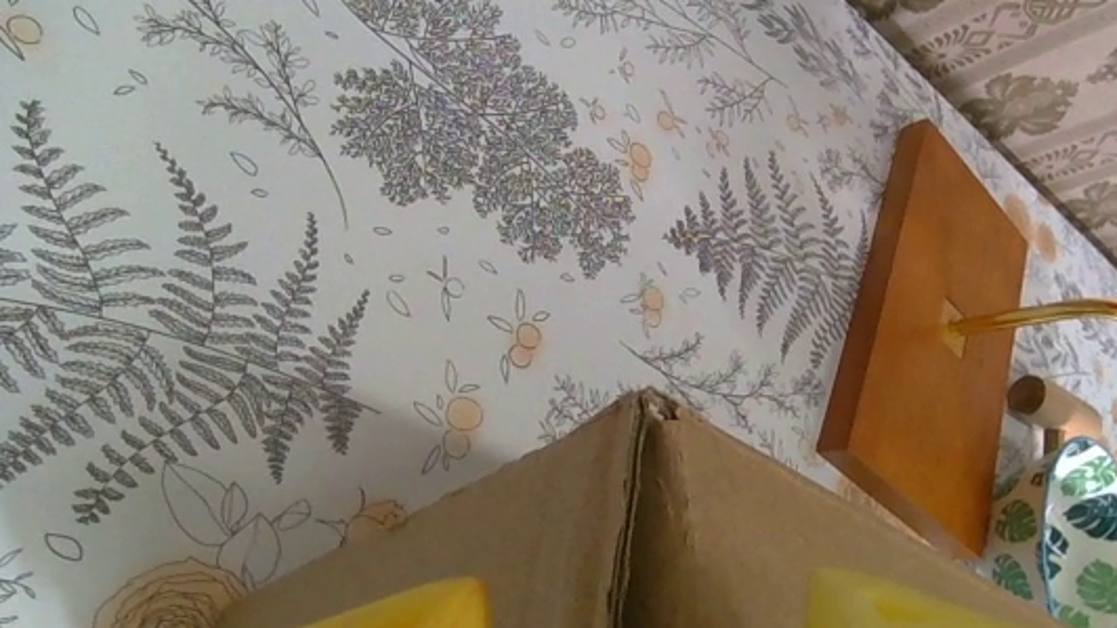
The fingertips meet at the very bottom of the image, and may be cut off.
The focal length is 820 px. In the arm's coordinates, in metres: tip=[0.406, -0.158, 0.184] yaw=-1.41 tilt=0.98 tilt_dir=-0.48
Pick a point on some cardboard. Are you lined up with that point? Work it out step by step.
Cardboard: at (643, 553)
Going straight down, the gripper lands at: (591, 608)
Gap right in the picture ≈ 0.008 m
Gap up in the picture ≈ 0.007 m
Picture right, in the arm's axes = (cos(yaw), sin(yaw)) = (cos(-1.41), sin(-1.41)) = (0.160, -0.987)
Picture up, in the arm's axes = (-sin(yaw), cos(yaw)) = (0.987, 0.160)
Move = gap right × picture right + gap up × picture up = 0.008 × (0.160, -0.987) + 0.007 × (0.987, 0.160) = (0.008, -0.007) m
New position = tip + move = (0.406, -0.158) + (0.008, -0.007) = (0.414, -0.165) m
Length of the move = √(0.008² + (-0.007)²) = 0.011 m
Lined up (within 0.02 m)? 0.011 < 0.02, so yes
